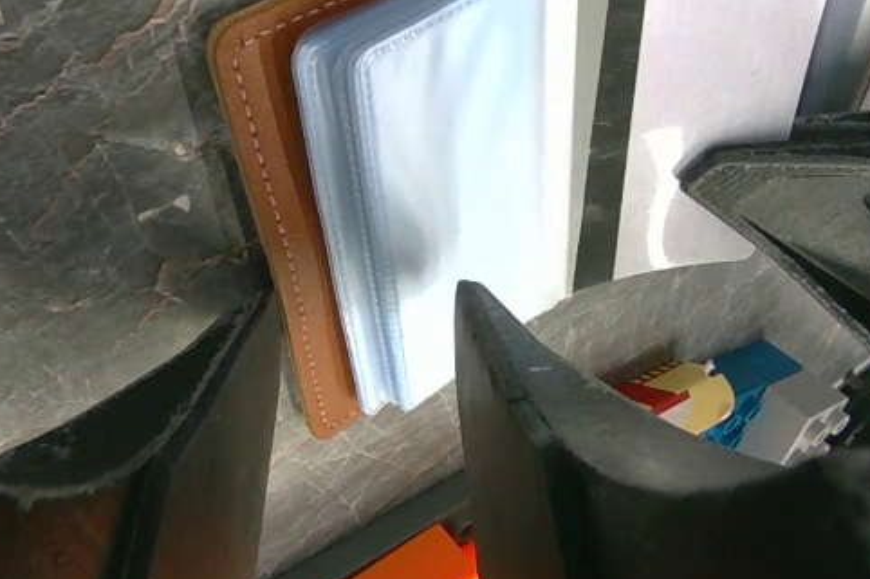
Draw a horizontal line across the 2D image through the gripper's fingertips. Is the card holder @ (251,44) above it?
Yes.

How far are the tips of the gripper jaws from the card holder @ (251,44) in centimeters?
6 cm.

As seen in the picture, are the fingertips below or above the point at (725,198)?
Below.

